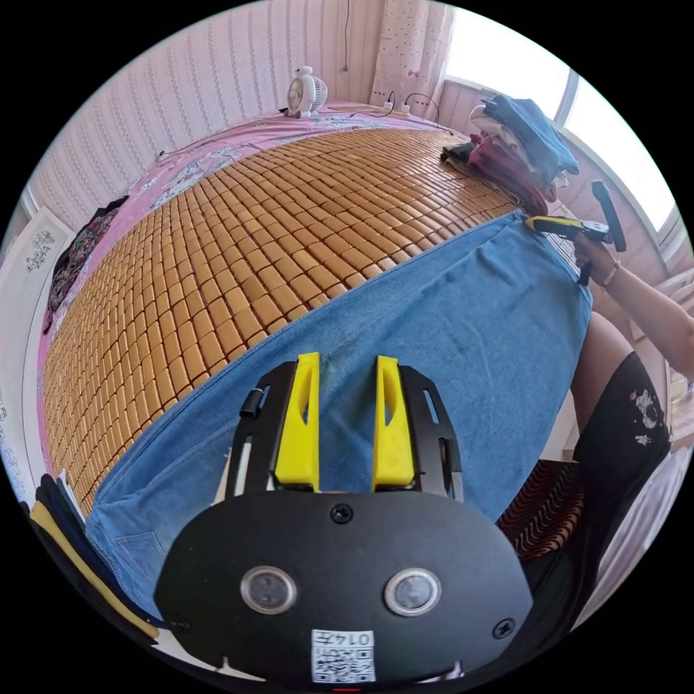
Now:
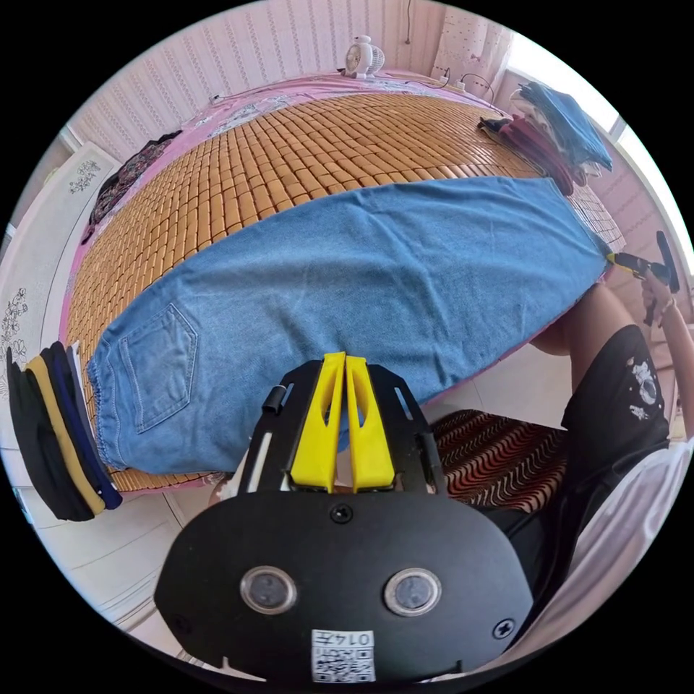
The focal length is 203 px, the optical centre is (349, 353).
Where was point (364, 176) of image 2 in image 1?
[350, 274]
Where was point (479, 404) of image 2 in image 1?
hidden
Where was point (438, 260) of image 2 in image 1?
[466, 397]
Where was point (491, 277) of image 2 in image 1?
[515, 392]
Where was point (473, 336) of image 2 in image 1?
[505, 466]
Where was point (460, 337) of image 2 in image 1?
[494, 473]
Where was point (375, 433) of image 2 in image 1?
moved
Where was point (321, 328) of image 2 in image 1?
hidden
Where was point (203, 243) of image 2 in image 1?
[167, 401]
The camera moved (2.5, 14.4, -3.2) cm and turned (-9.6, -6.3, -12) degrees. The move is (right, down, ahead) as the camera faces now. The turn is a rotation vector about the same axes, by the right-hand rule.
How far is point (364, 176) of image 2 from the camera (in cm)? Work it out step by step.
Same point in image 1: (350, 274)
Lens distortion: too large to triangulate
Depth by eye: about 24.7 cm
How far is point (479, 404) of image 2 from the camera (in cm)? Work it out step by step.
Same point in image 1: hidden, so can't triangulate
Depth by eye: about 77.7 cm
